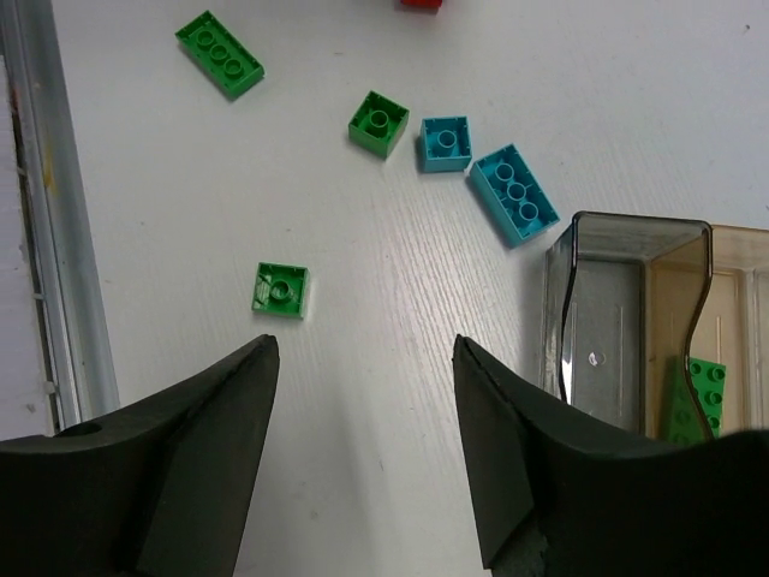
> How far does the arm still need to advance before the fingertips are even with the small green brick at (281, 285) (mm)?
About 120 mm
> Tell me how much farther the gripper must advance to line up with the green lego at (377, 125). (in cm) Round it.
About 22 cm
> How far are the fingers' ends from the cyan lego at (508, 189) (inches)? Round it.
About 9 in
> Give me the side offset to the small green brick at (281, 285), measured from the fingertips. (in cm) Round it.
Left by 6 cm
